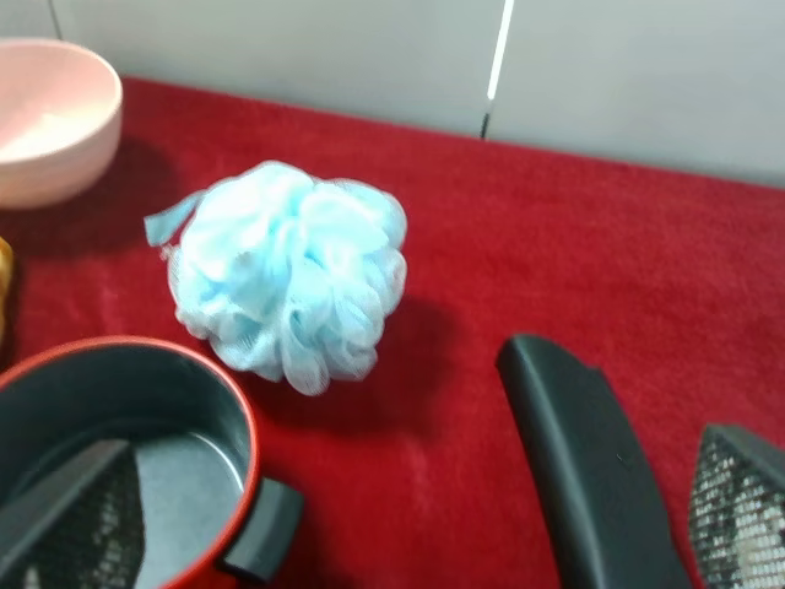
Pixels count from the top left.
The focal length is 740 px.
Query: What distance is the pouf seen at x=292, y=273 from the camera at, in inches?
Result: 16.0
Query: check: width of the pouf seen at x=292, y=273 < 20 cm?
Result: yes
